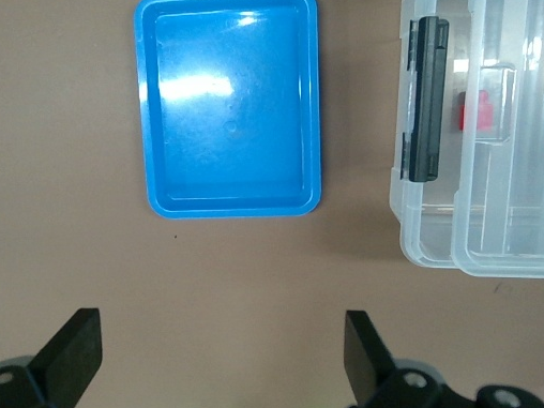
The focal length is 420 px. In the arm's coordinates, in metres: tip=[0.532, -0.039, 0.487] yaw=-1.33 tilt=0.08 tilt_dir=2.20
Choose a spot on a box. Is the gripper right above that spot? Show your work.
Box: at (502, 227)
Spot straight below the gripper: (264, 181)
Offset right in the picture ≈ 0.280 m
Offset up in the picture ≈ -0.038 m
Picture right, in the arm's axes = (cos(yaw), sin(yaw)) = (cos(-1.33), sin(-1.33)) = (0.238, -0.971)
Picture up, in the arm's axes = (-sin(yaw), cos(yaw)) = (0.971, 0.238)
Move = offset right × picture right + offset up × picture up = 0.280 × (0.238, -0.971) + (-0.038) × (0.971, 0.238) = (0.030, -0.281) m
New position = tip + move = (0.532, -0.039) + (0.030, -0.281) = (0.562, -0.320) m
Distance to move = √(0.030² + (-0.281)²) = 0.283 m
Lined up (within 0.02 m)? 0.283 ≥ 0.02, so no
